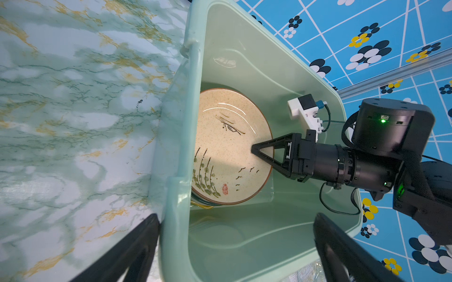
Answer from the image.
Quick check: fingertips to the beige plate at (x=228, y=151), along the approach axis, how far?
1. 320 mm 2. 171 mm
2
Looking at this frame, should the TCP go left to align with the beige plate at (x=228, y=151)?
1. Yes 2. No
1
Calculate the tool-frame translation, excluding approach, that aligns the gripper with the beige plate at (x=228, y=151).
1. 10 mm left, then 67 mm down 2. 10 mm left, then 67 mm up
1
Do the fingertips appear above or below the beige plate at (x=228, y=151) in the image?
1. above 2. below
2
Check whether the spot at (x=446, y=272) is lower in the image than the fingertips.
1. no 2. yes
2
